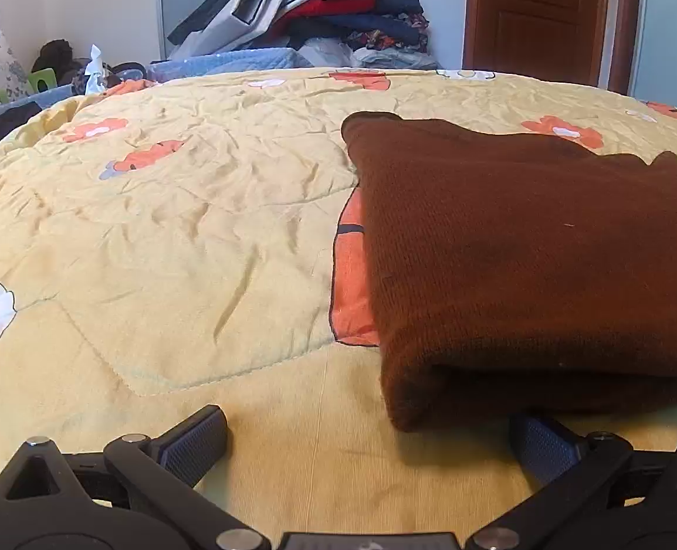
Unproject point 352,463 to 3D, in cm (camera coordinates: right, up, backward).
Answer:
(0.4, -6.0, -13.2)

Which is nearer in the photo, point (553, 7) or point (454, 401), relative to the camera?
point (454, 401)

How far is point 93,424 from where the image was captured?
5.64 inches

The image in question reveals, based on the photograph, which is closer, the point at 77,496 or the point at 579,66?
the point at 77,496

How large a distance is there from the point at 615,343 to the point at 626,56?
1.699 m

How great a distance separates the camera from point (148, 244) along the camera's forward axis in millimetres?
247

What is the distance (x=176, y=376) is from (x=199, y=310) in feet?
0.131

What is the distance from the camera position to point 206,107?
51.3cm

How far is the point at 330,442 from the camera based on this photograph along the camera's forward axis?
13.9 centimetres

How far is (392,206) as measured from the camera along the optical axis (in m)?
0.195

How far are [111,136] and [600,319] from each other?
0.518 meters

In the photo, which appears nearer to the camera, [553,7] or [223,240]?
[223,240]

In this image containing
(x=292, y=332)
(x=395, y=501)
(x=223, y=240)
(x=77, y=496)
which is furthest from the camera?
(x=223, y=240)

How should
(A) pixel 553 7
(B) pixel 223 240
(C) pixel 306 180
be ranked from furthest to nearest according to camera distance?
(A) pixel 553 7 > (C) pixel 306 180 > (B) pixel 223 240

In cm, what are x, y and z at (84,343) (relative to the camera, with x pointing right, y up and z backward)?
(-11.9, -3.0, -17.9)

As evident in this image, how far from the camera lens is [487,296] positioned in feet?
0.448

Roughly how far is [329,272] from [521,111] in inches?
16.23

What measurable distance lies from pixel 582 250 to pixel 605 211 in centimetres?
3.9

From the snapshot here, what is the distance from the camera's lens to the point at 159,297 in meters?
0.206

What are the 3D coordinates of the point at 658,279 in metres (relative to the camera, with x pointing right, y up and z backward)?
(0.123, 0.001, -0.138)

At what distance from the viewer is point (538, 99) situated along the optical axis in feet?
1.823

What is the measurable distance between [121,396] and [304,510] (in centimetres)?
8.7

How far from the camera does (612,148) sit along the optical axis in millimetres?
393
